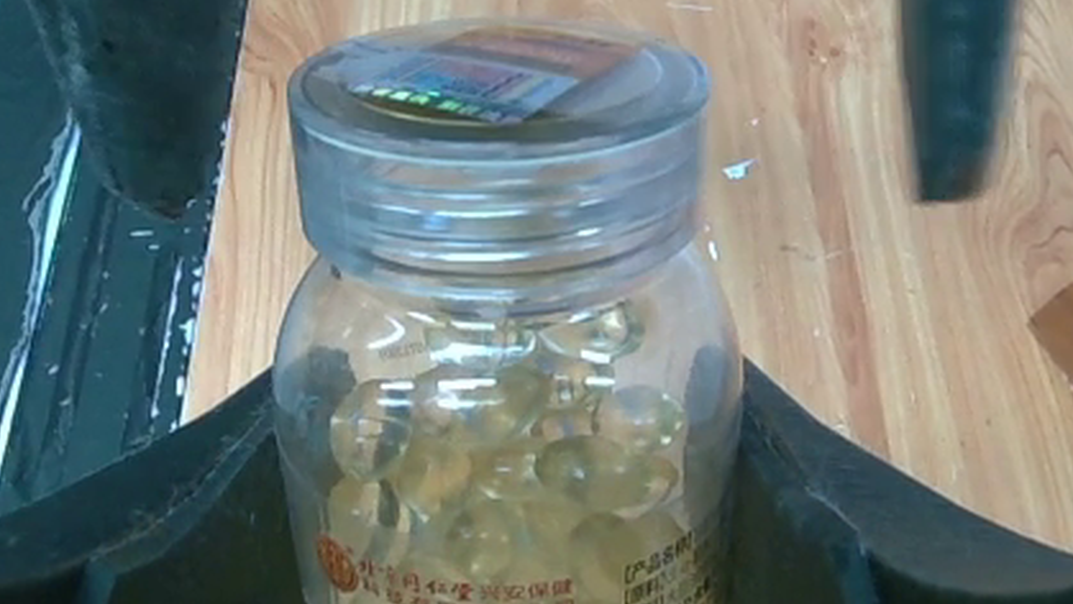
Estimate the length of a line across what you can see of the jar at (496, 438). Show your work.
Physical size ≈ 4.4 cm
Edges: (280, 438), (733, 438)
Apparent size = 733 - 280 = 453 px
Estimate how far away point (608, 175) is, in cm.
7.9
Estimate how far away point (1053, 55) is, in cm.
47.9
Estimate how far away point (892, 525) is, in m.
0.080
